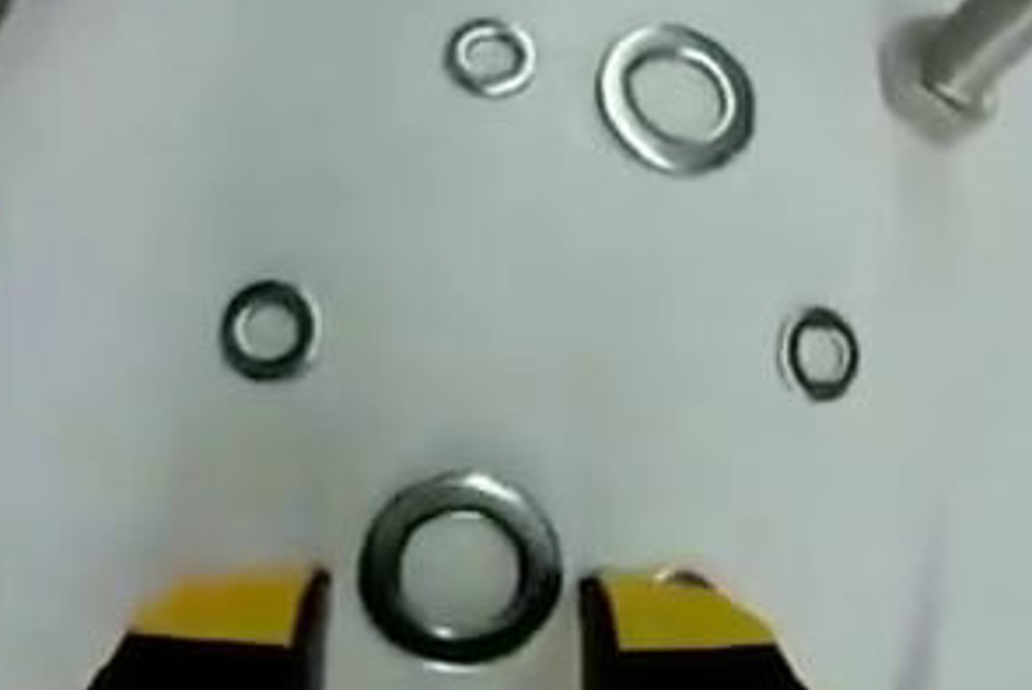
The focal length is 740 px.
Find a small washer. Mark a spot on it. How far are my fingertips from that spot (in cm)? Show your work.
Where the fingertips would meet: pixel (442, 596), depth ≈ 12.5 cm
Small washer: pixel (260, 362), depth ≈ 13.7 cm
Forward = object depth - fingertip depth = 13.7 - 12.5 = 1.2 cm
Right of the fingertips ≈ -3.4 cm
Down from the fingertips ≈ -4.2 cm
Total distance = sqrt(forward^2 + right^2 + down^2) = sqrt(1.2^2 + (-3.4)^2 + (-4.2)^2) = 5.5 cm
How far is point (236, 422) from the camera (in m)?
0.133
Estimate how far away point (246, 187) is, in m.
0.148
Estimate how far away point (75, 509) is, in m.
0.128
